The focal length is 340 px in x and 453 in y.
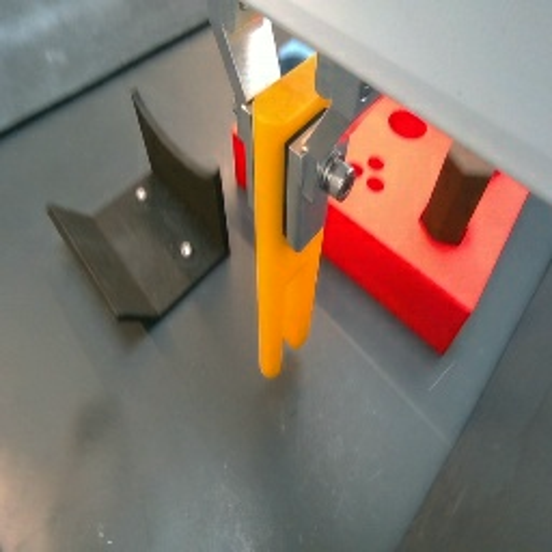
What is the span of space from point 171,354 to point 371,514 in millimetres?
167

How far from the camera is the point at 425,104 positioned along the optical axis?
71mm

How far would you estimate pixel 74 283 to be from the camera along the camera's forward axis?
299 millimetres

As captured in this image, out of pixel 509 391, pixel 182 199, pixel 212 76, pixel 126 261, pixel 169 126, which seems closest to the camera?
pixel 509 391

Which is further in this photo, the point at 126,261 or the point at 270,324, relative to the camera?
the point at 126,261

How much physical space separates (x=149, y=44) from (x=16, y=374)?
1.204 feet

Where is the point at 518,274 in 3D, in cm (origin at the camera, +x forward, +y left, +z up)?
(29.6, -22.1, 0.1)

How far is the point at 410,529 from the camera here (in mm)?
202

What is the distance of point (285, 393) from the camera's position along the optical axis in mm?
251

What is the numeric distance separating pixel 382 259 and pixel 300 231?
13.8cm

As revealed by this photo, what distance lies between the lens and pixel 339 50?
0.082 metres

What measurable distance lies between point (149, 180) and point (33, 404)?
184 mm

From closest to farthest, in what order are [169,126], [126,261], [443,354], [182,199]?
[443,354] → [126,261] → [182,199] → [169,126]

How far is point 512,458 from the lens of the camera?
196 mm

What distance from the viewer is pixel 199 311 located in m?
0.284

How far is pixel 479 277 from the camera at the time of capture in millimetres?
235

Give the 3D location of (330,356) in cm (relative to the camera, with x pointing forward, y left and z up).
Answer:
(26.4, -4.8, -4.8)

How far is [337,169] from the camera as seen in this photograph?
0.120 m

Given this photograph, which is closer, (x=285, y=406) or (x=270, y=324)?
(x=270, y=324)

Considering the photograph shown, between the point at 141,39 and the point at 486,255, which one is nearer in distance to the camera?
the point at 486,255

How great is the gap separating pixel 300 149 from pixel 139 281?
0.696 ft

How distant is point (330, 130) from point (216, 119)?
31.7cm

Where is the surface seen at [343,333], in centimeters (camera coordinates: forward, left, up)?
(27.3, -6.0, -3.5)
